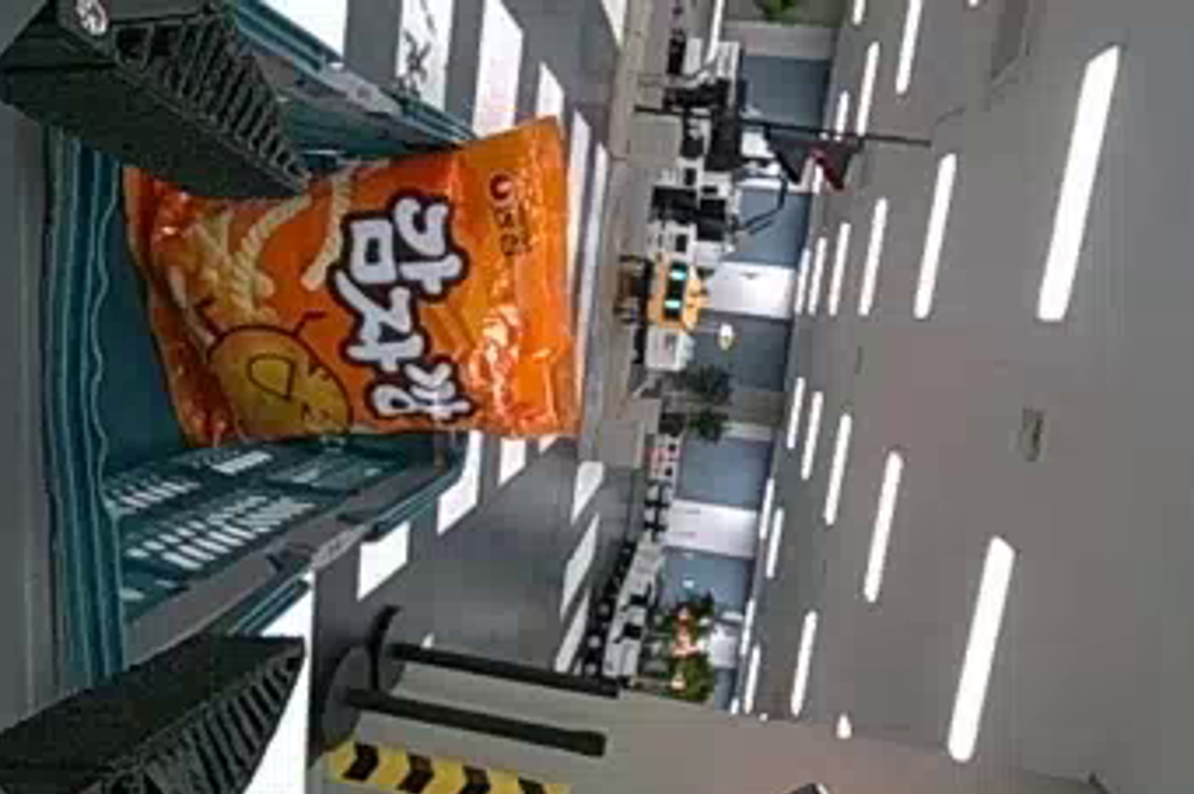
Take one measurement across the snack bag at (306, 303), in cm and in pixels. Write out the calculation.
Physical span ≈ 21.8 cm
Edges: (153, 321), (563, 275)
Span in pixels = sqrt((563 - 153)^2 + (321 - 275)^2) = 413 px
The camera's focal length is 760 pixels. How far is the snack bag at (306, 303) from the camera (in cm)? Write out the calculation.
Distance = focal length * physical span / span in pixels = 760 * 21.8 / 413 = 40.1 cm
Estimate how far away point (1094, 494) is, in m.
3.11
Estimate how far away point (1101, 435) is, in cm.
313.4
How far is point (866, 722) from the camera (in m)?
5.90
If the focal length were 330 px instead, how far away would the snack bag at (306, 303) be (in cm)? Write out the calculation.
Distance = focal length * physical span / span in pixels = 330 * 21.8 / 413 = 17.4 cm
